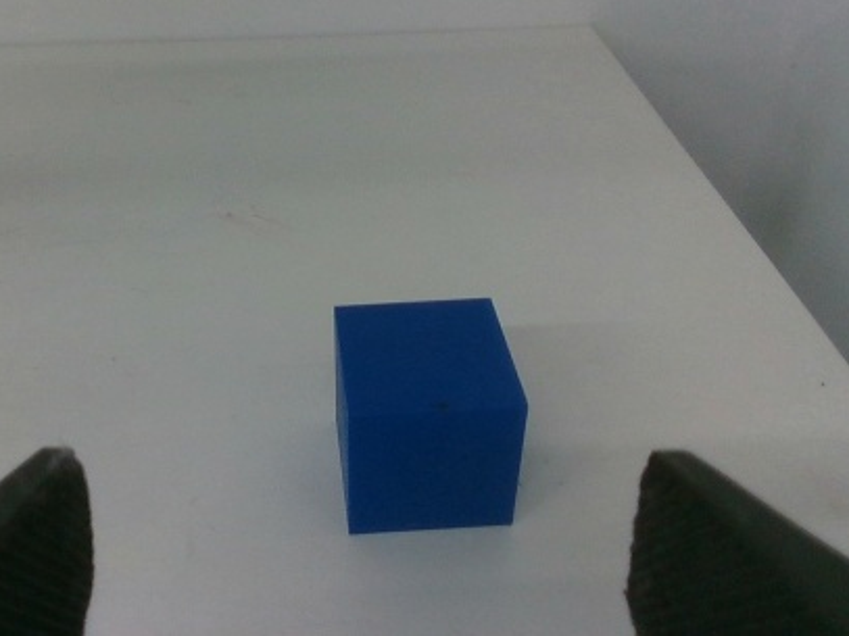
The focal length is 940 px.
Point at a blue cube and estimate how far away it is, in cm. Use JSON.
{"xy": [426, 416], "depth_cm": 26.1}
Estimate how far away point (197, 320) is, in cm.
37.6
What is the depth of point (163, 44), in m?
0.615
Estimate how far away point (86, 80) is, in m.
0.570
